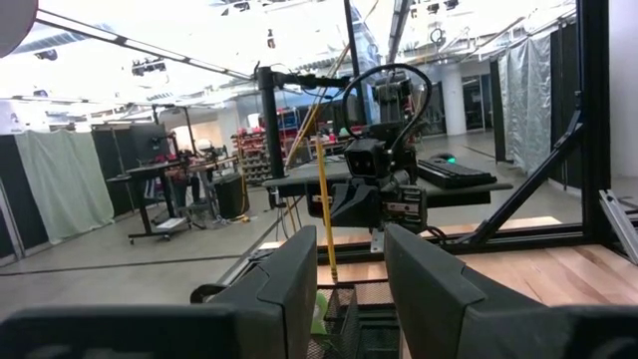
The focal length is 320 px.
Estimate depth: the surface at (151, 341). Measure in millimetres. 36 millimetres.
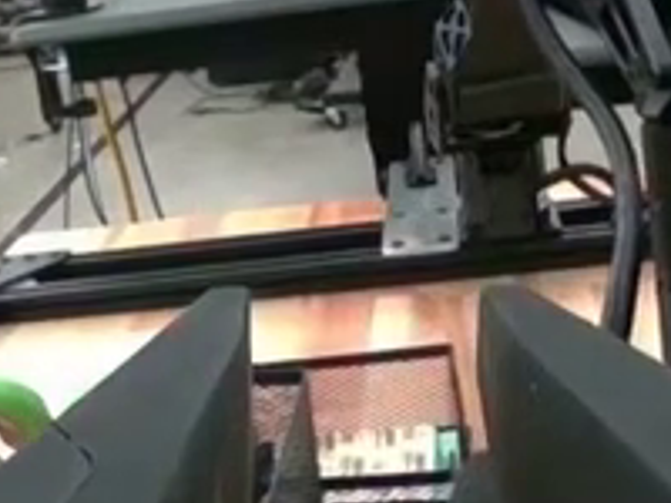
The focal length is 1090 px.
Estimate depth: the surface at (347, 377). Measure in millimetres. 569 millimetres.
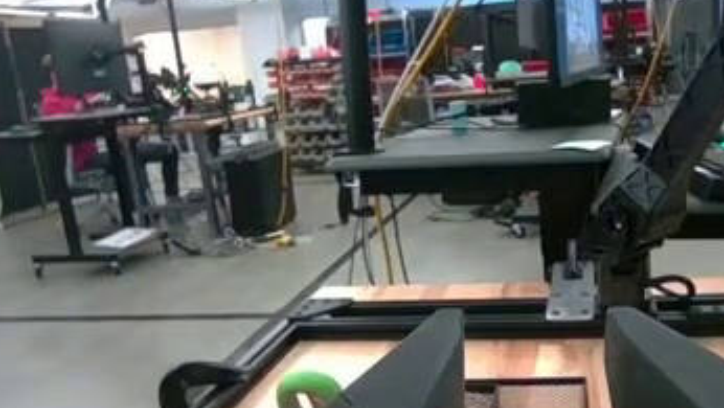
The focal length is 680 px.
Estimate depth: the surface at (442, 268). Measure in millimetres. 3366 millimetres.
